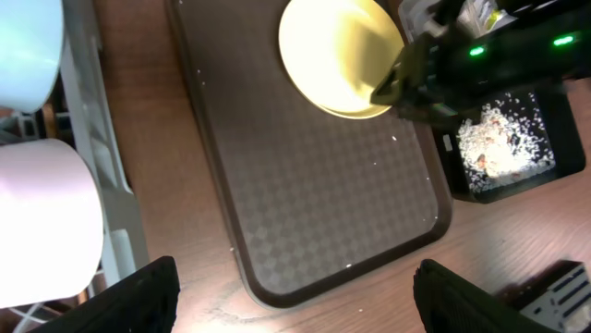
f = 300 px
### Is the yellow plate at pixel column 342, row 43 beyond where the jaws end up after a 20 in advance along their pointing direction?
no

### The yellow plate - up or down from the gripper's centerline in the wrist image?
up

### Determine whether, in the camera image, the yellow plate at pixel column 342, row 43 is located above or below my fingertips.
above

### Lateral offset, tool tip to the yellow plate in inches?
2.3 in right

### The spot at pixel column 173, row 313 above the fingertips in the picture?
no

